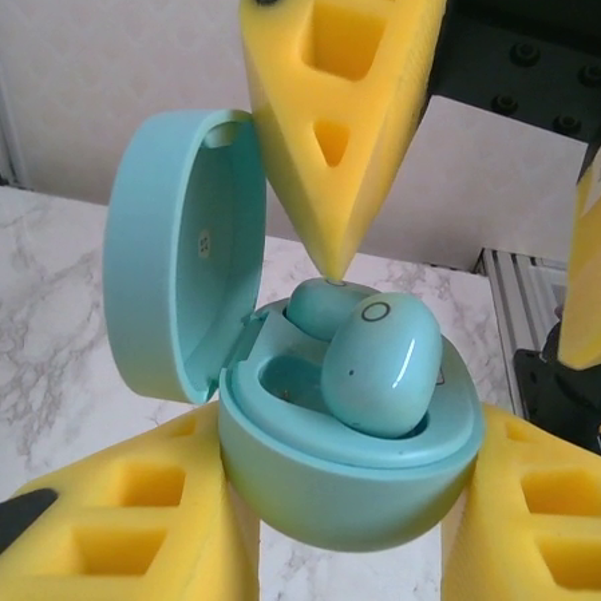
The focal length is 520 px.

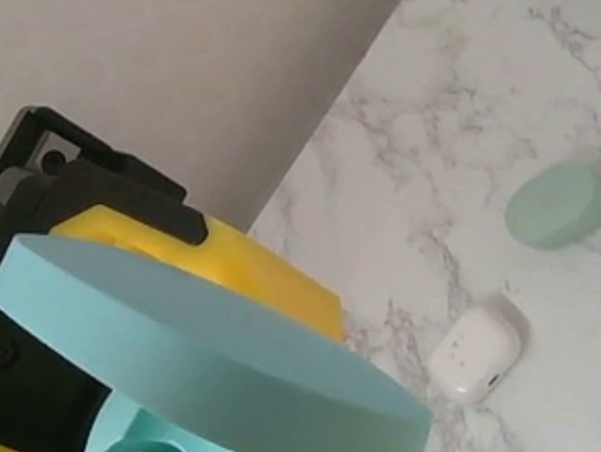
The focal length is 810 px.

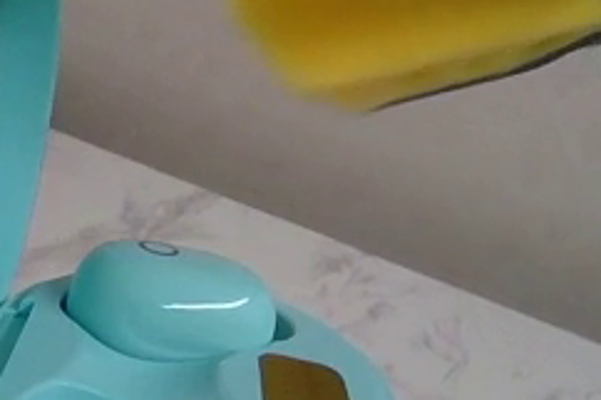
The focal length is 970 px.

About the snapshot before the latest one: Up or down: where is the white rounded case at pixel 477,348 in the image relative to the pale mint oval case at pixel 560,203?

Down

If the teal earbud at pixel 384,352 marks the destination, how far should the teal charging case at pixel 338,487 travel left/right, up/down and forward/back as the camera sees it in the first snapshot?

Right by 0.2 in; up by 0.6 in; forward by 0.2 in

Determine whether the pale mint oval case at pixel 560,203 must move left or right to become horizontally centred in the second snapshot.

Left

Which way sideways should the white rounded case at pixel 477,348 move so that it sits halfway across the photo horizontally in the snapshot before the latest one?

Left

